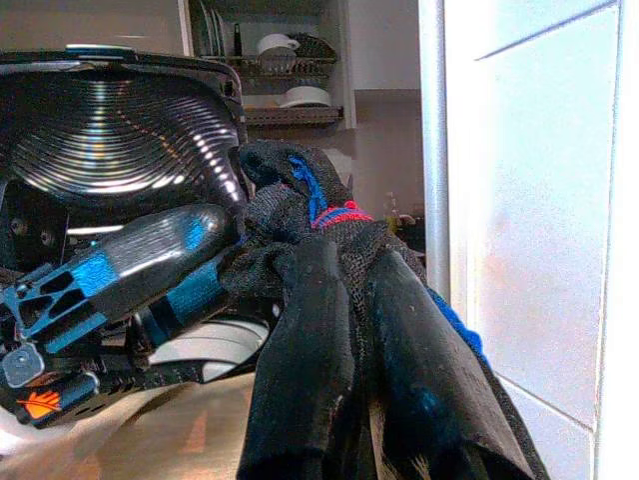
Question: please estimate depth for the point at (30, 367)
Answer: That's 0.121 meters.

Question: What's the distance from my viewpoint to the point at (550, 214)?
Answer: It's about 0.268 meters away.

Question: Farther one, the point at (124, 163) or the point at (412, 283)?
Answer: the point at (124, 163)

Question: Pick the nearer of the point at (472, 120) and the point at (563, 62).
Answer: The point at (563, 62) is closer to the camera.

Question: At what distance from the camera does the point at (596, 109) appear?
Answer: It's 0.231 meters away.

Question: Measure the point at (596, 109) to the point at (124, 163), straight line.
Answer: ~0.612 meters

